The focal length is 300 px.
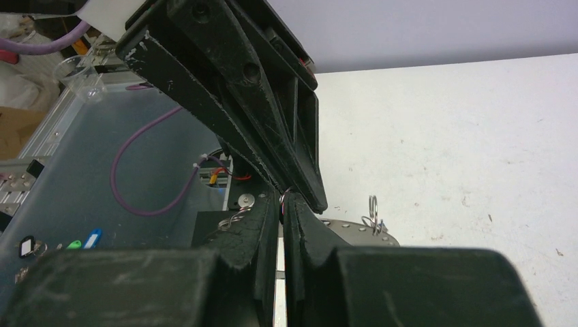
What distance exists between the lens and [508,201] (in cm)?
47.3

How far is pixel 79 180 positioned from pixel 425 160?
67.8 cm

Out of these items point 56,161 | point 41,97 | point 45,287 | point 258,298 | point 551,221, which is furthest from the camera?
point 41,97

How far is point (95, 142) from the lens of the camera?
656 mm

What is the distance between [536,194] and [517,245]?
10.6cm

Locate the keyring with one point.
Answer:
(373, 210)

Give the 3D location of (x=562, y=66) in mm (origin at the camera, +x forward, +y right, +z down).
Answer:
(642, 605, -212)

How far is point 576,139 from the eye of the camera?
0.529 m

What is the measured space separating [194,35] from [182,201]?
1.491 feet

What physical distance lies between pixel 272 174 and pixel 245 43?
65 mm

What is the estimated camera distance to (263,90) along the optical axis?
0.471 feet

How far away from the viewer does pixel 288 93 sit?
6.91 inches

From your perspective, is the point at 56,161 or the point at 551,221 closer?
the point at 551,221

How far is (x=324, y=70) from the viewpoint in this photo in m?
0.736

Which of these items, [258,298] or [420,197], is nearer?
[258,298]

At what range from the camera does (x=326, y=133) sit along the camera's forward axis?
0.600 metres

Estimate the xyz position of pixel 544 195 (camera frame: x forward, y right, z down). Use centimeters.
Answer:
(47.3, 41.6, 5.2)

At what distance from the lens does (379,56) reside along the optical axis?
0.701m
